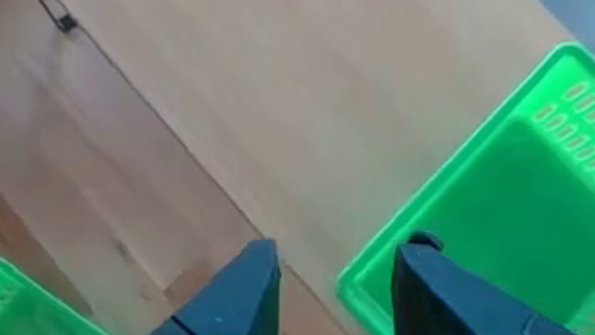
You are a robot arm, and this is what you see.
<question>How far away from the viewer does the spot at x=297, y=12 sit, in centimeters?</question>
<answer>32.7 centimeters</answer>
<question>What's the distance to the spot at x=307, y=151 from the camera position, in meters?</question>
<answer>0.311 meters</answer>
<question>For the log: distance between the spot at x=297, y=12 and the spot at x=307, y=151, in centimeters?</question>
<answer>7.6 centimeters</answer>
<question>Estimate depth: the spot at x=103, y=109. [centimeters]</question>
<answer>45.4 centimeters</answer>
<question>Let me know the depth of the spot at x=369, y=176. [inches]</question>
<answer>12.3 inches</answer>
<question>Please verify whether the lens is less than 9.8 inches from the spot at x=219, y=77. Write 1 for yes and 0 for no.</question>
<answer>0</answer>
